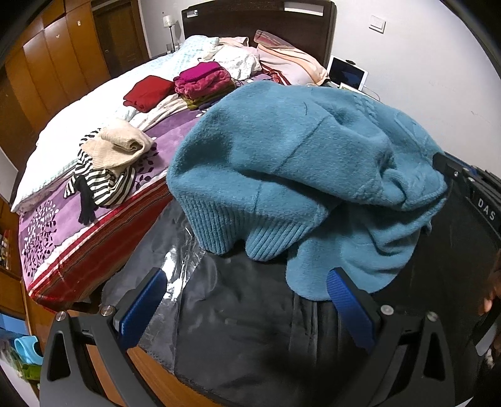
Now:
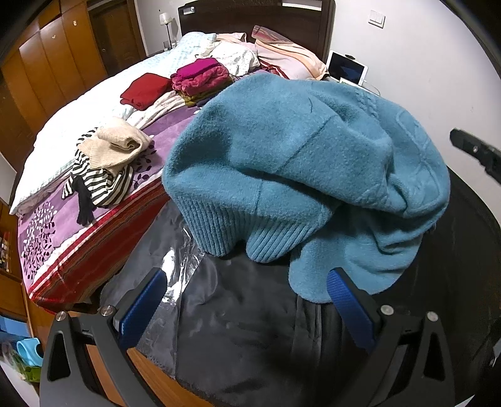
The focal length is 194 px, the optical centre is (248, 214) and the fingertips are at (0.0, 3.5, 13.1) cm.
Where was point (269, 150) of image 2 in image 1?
[267, 150]
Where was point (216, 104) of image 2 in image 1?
[218, 108]
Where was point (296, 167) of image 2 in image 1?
[293, 165]
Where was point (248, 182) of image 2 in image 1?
[247, 183]
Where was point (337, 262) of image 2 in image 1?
[333, 262]
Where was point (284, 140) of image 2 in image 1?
[282, 141]
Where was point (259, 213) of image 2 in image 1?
[257, 212]
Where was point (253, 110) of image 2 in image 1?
[253, 114]
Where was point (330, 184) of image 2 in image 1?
[326, 182]
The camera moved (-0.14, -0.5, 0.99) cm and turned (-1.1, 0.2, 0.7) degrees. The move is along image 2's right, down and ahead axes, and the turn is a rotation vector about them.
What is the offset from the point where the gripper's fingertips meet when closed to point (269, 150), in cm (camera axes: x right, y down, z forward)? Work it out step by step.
Match in image 1: (267, 150)
Lens distortion: small
Without the rotation = (267, 150) rotated by (1.1, -0.2, -0.7) degrees = (266, 146)
Disparity in y = 146 − 150 = -4 px, too small to triangulate
Depth ≈ 16.7 cm
Right of the camera ≈ 1.8 cm
Down from the camera ≈ -5.8 cm
From the fingertips = (right, down, depth) − fingertips = (1.8, -5.8, 16.7) − (0.0, 3.5, 13.1) = (1.8, -9.3, 3.6) cm
Between the fingers? no
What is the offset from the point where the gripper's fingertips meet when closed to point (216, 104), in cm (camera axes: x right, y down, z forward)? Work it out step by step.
Match in image 1: (218, 108)
Lens distortion: too large to triangulate
Depth ≈ 16.7 cm
Right of the camera ≈ -3.2 cm
Down from the camera ≈ -10.9 cm
From the fingertips = (right, down, depth) − fingertips = (-3.2, -10.9, 16.7) − (0.0, 3.5, 13.1) = (-3.2, -14.4, 3.6) cm
Between the fingers? no
